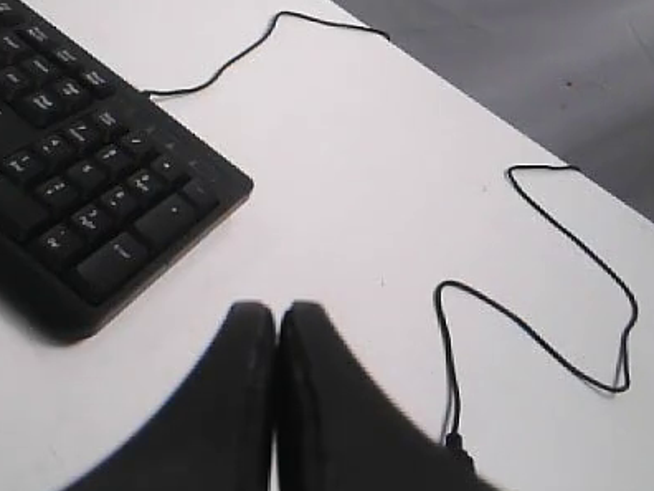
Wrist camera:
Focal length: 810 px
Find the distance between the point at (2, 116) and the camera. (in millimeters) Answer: Estimated at 350 millimeters.
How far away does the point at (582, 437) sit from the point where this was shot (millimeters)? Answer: 439 millimeters from the camera.
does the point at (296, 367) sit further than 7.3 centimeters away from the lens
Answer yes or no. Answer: yes
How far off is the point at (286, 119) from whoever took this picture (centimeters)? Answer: It's 51.0 centimeters away.
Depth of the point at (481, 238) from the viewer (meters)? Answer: 0.527 meters from the camera.
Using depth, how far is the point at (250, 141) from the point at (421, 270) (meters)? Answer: About 0.124 meters, straight-line.
